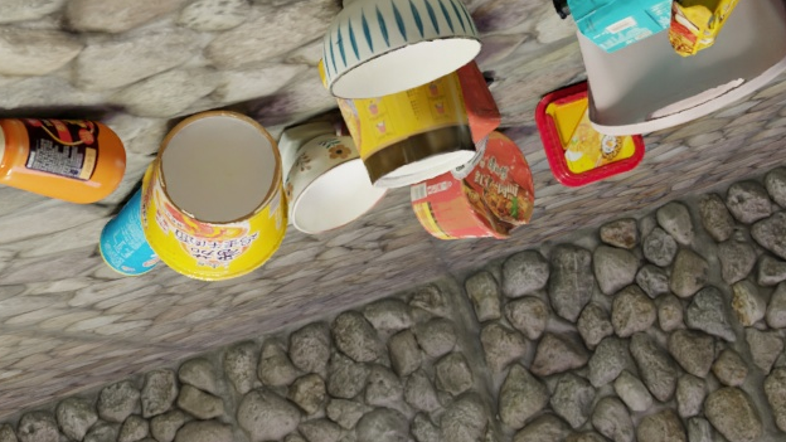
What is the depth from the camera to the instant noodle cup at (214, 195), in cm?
103.3
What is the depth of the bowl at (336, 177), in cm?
114.9
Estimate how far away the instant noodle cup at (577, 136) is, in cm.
140.4
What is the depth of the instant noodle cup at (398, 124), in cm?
97.5
